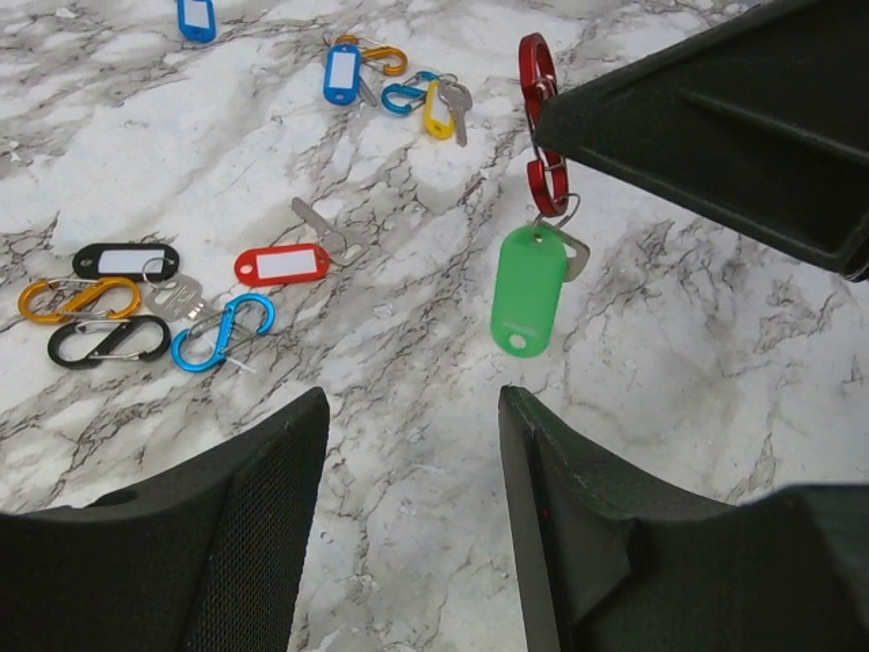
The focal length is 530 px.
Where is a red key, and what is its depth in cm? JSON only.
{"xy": [281, 264], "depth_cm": 28.0}
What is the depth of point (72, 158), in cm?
28.6
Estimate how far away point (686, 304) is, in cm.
32.6
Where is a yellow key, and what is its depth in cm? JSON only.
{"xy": [437, 112], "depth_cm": 34.9}
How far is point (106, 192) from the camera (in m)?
0.281
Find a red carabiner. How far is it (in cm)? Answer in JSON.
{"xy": [531, 93], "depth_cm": 14.3}
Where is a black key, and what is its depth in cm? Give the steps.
Pixel: (124, 260)
Opposite edges: (72, 263), (179, 263)
Size in pixels = 179 - 72 = 107 px
Physical size ≈ 5.0 cm
Depth = focal length * physical size / size in pixels = 530 * 5.0 / 107 = 24.8 cm
